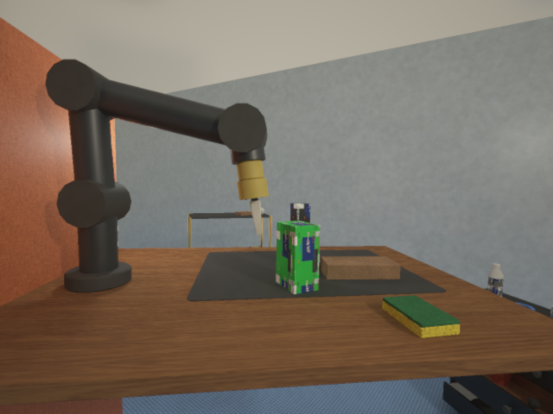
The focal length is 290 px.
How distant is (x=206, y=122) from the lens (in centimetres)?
63.8

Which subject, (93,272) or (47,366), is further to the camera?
(93,272)

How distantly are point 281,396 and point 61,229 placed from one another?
4.634 ft

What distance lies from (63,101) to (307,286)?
25.89 inches

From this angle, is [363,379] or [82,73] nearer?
[363,379]

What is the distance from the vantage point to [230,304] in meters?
0.58

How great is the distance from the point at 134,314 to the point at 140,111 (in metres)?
0.42

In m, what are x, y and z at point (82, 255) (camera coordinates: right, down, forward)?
(-0.440, 0.111, 0.653)

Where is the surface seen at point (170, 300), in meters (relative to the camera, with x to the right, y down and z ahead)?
(-0.219, 0.194, 0.596)

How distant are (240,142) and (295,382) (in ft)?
1.50

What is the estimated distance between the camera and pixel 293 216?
83.1 centimetres

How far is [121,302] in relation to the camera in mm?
584

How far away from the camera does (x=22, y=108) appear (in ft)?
2.01

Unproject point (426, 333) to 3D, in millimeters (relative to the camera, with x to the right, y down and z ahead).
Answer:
(239, 202, 460)

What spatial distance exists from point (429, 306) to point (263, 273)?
1.326ft

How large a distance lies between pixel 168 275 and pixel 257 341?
0.40 metres

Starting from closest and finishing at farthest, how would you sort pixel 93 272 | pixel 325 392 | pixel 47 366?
pixel 47 366, pixel 93 272, pixel 325 392

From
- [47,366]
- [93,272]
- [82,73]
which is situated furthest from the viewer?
[93,272]

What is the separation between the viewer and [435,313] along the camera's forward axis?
1.631ft

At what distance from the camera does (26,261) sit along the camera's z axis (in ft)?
2.05

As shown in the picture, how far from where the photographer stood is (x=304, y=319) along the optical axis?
20.48 inches

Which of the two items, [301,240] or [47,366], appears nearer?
[47,366]

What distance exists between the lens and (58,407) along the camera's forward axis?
28.93 inches
